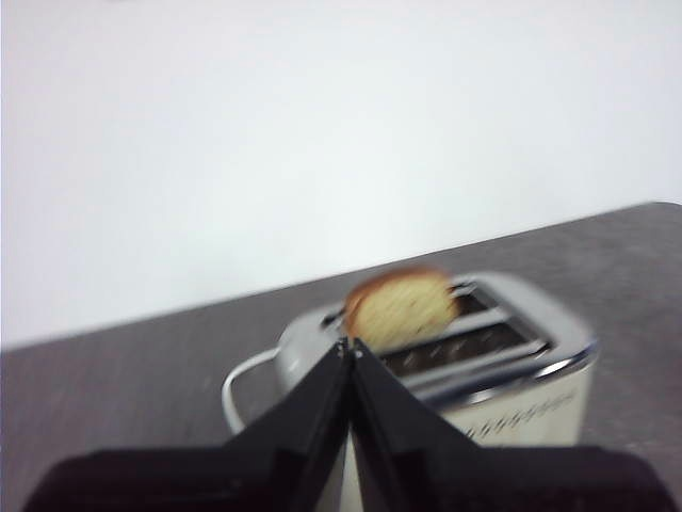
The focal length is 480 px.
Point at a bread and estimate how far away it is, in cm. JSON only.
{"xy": [403, 306], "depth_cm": 42.4}
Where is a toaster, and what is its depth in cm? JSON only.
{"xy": [505, 373], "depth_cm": 36.3}
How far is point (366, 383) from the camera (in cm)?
10.3
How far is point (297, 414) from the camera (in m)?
0.090
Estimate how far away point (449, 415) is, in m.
0.337
